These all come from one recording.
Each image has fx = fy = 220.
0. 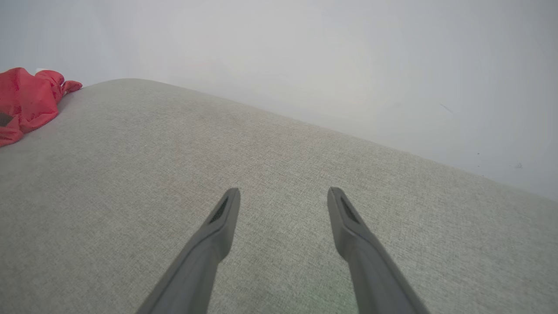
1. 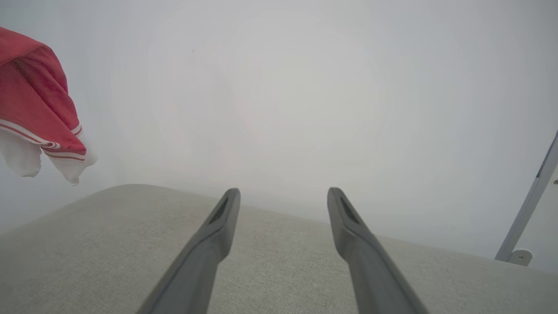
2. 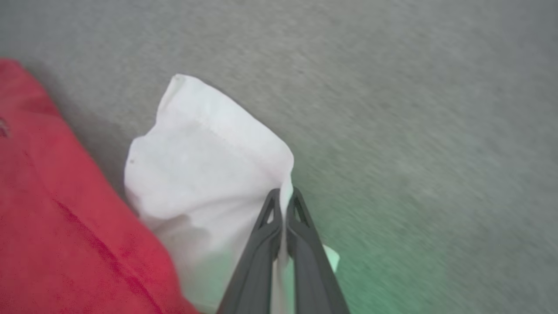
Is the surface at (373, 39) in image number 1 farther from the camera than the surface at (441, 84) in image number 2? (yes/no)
Yes
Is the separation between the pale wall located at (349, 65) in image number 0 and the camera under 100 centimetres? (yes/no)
Yes
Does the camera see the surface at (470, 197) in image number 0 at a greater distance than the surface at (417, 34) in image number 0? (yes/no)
No
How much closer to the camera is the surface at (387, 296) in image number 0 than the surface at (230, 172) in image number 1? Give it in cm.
58.2 centimetres
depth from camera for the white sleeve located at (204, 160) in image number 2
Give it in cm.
9.7 centimetres
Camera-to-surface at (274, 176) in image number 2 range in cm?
9.6 centimetres
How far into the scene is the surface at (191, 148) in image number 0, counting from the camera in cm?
25.9 centimetres
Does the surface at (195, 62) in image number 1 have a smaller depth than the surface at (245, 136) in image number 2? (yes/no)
No
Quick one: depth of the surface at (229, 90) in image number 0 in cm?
57.2 centimetres
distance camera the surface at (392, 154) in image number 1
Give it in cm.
47.0 centimetres
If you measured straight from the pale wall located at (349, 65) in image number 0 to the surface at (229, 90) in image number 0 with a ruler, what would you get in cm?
31.0 centimetres
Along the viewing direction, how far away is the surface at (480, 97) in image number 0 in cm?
33.0 centimetres
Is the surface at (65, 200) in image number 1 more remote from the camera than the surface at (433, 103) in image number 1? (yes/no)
Yes
